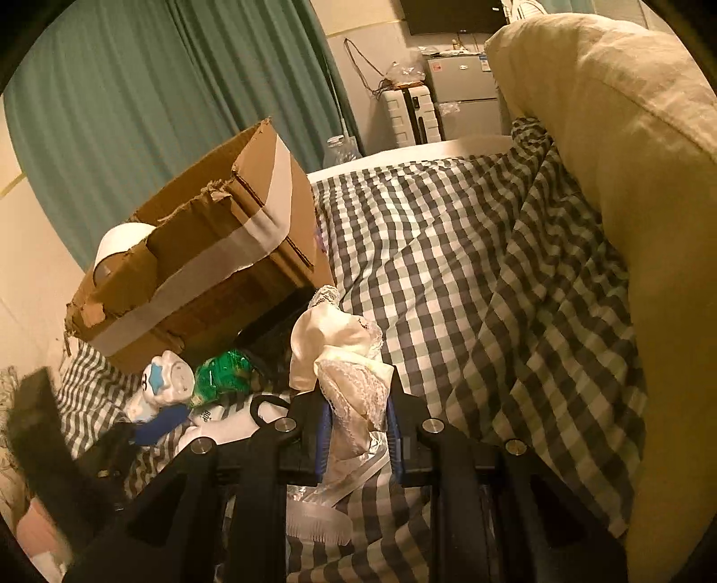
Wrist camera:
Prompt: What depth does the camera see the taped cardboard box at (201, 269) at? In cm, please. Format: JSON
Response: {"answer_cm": 17.6}

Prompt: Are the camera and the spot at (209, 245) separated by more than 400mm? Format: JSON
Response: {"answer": false}

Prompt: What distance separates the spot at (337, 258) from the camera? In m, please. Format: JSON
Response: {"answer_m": 0.280}

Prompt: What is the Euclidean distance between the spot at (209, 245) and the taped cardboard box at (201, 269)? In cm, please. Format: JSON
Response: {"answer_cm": 2.2}

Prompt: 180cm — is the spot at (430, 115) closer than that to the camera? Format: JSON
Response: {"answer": true}

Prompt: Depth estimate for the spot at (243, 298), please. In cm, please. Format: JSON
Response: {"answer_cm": 20.8}

